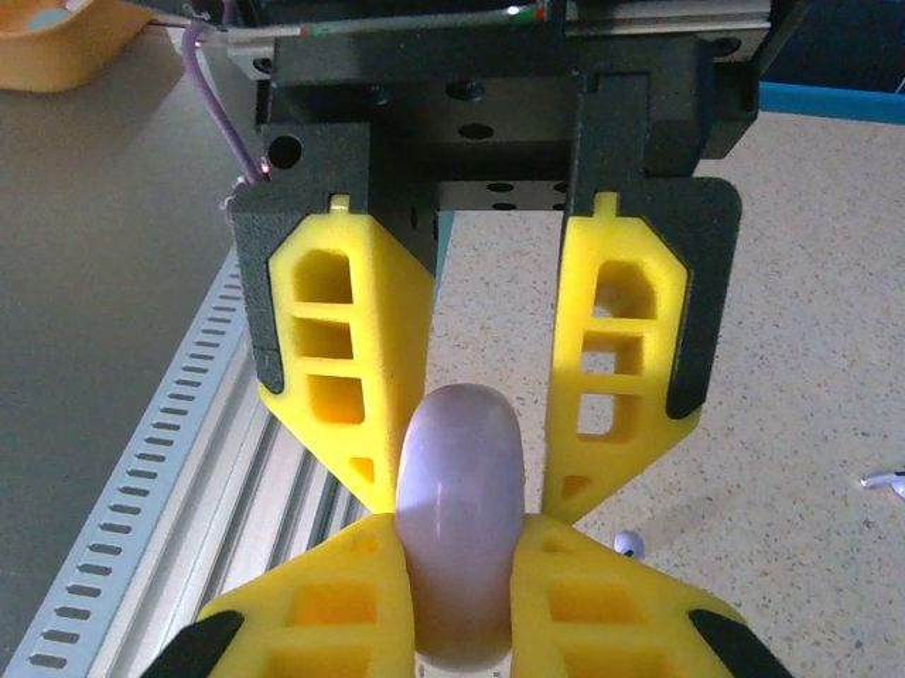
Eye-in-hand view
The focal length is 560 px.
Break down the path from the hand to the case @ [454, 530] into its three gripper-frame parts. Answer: 0.1 centimeters left, 1.4 centimeters up and 1.0 centimeters back
